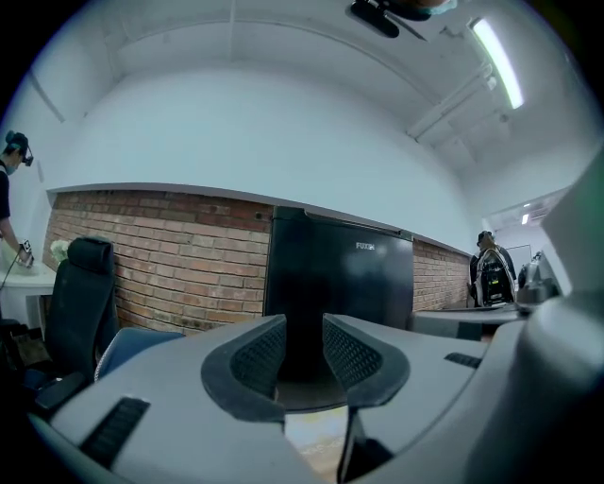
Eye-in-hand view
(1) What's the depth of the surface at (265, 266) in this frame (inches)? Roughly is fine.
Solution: Approx. 28 inches.
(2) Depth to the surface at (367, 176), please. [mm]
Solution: Approx. 870 millimetres.
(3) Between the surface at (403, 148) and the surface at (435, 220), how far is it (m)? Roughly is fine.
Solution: Approx. 0.80 metres.
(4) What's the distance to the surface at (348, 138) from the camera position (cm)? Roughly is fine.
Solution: Approx. 89 centimetres.
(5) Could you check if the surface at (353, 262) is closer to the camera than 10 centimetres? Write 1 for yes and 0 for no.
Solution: 0
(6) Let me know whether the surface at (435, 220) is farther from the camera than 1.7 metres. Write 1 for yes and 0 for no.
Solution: 0
